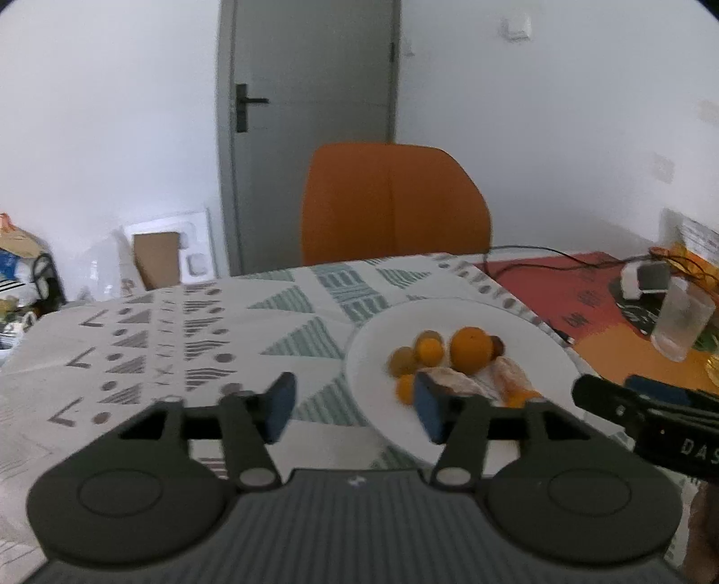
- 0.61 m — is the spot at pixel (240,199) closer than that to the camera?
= No
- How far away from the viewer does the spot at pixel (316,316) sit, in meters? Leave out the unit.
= 0.374
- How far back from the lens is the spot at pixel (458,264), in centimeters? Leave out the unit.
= 50.8
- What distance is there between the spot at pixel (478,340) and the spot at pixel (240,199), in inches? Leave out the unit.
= 58.6
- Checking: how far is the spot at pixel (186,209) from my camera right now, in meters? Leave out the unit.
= 1.429
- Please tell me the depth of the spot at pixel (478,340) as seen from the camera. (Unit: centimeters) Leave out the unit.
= 28.5
